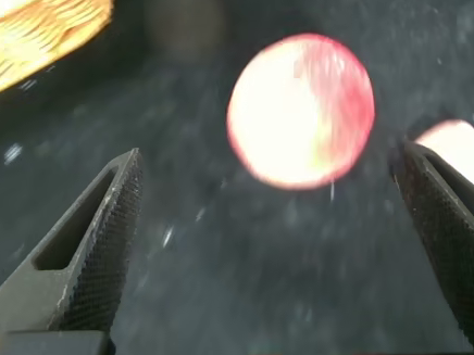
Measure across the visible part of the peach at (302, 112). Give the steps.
Real span ≈ 6.6 cm
Edges: (237, 80), (364, 143)
Span in the image = √((364 − 237)² + (143 − 80)²) = 142 px
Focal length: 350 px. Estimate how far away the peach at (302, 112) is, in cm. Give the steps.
Depth = focal length × real span ÷ span in the image = 350 × 6.6 ÷ 142 = 16.3 cm
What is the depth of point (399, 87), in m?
0.221
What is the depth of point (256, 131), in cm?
15.9
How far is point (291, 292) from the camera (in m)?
0.215
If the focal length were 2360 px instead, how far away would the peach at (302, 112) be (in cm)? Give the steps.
Depth = focal length × real span ÷ span in the image = 2360 × 6.6 ÷ 142 = 109.7 cm
